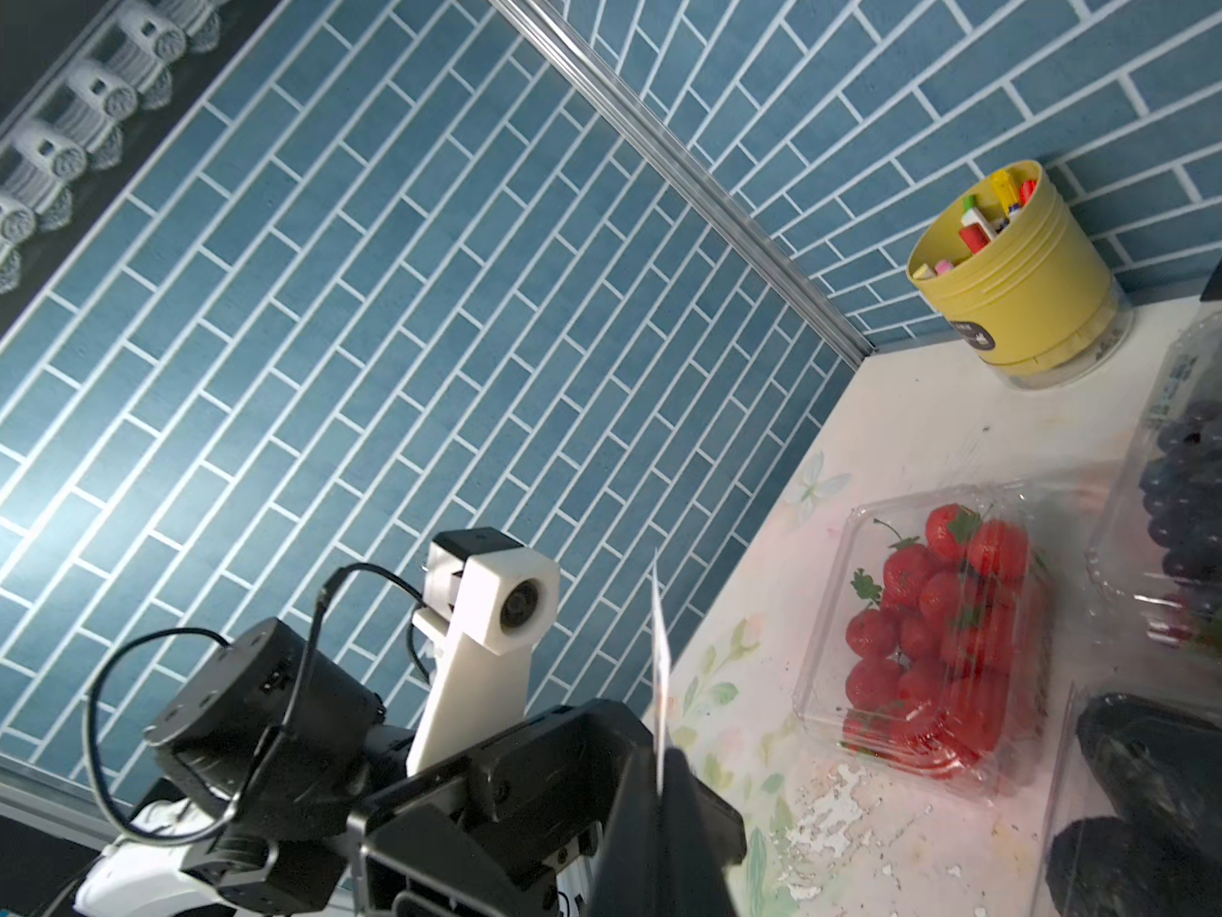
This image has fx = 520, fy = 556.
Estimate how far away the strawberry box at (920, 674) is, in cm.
36.0
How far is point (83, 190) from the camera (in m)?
0.56
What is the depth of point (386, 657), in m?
0.67
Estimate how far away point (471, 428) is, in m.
0.69
